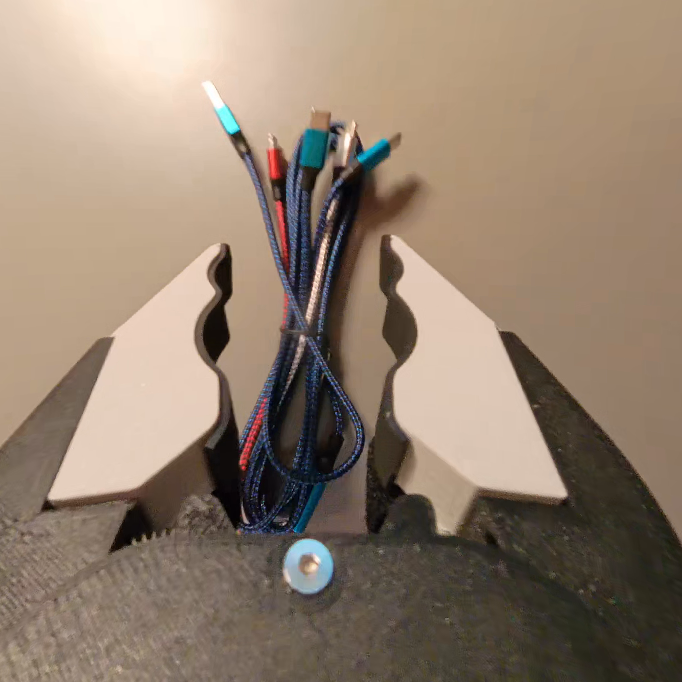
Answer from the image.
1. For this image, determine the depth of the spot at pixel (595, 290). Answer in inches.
7.3 in
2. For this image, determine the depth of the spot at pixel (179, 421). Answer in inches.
2.9 in
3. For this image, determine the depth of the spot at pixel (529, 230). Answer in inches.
7.2 in
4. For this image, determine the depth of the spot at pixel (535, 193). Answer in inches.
7.1 in
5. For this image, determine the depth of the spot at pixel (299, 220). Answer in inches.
6.6 in
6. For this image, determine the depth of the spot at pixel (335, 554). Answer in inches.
2.2 in
